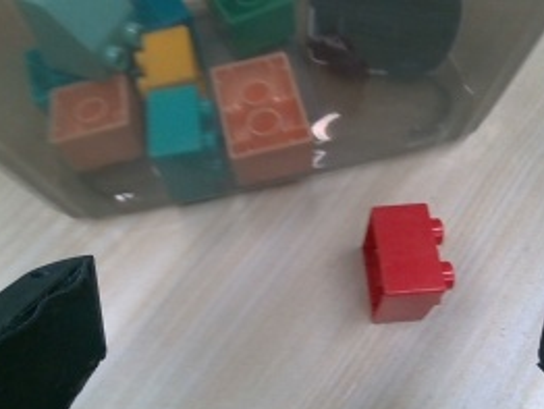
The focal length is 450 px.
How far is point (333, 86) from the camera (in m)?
0.143
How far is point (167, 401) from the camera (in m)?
0.161
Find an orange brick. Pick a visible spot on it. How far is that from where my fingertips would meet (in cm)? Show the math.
Where the fingertips would meet: at (318, 279), depth: about 11.4 cm
Orange brick: at (94, 133), depth: about 14.2 cm
Forward = object depth - fingertip depth = 14.2 - 11.4 = 2.8 cm
Right of the fingertips: about -6.8 cm
Down from the fingertips: about -4.4 cm
Distance = sqrt(forward^2 + right^2 + down^2) = sqrt(2.8^2 + (-6.8)^2 + (-4.4)^2) = 8.6 cm
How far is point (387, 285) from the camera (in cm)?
14.2
